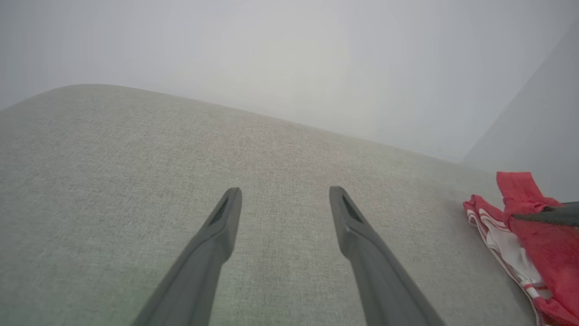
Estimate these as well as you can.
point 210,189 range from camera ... 22.6 cm.
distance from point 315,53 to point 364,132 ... 27.1 cm.
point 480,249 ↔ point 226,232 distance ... 30.6 cm.
